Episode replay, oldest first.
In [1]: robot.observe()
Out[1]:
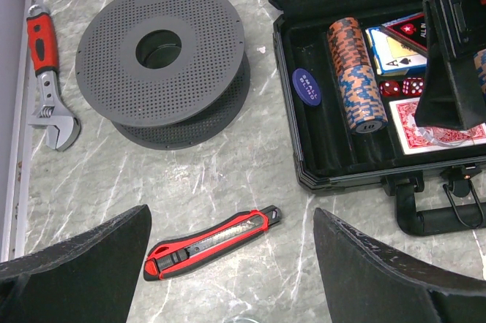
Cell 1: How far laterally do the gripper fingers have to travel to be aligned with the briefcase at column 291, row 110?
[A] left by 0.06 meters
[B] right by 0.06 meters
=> B
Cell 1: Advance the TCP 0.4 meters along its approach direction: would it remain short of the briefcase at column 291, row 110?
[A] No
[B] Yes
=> A
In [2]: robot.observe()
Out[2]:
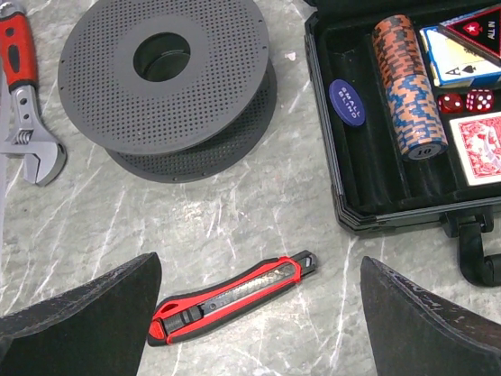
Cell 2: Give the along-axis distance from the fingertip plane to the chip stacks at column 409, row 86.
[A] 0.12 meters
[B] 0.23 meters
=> B
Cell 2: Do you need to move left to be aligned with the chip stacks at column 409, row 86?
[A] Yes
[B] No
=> B
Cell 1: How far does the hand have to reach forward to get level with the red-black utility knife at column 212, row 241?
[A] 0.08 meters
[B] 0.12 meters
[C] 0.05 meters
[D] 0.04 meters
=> A
